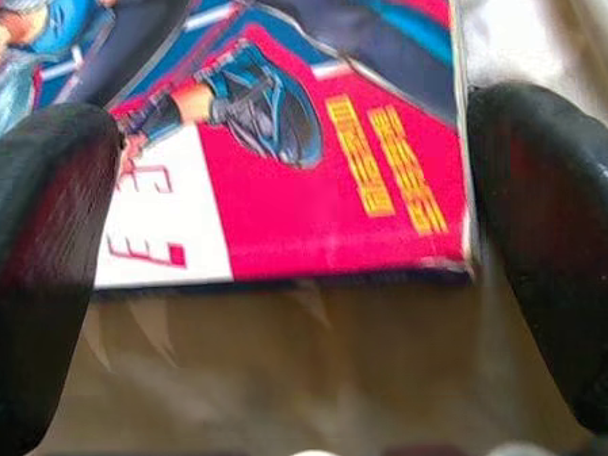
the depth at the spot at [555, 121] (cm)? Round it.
7 cm
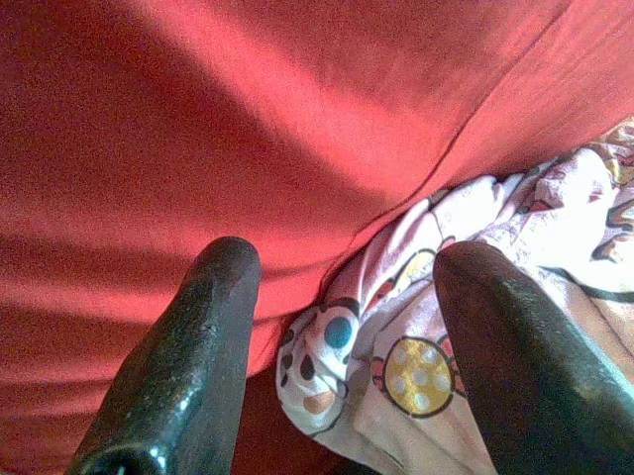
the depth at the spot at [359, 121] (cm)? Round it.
13 cm
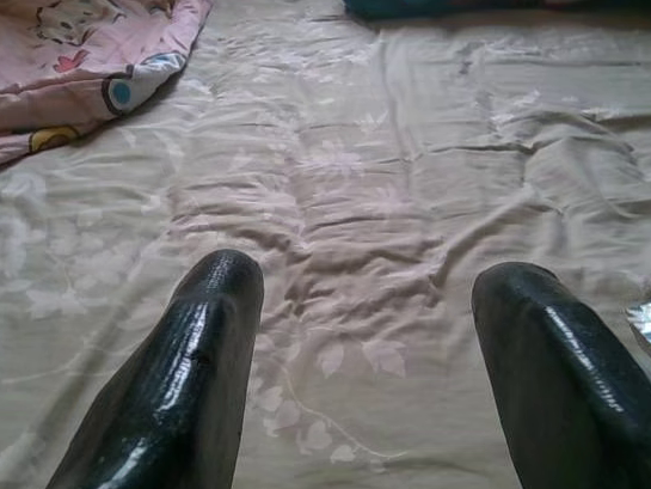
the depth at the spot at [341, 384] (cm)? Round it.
36 cm
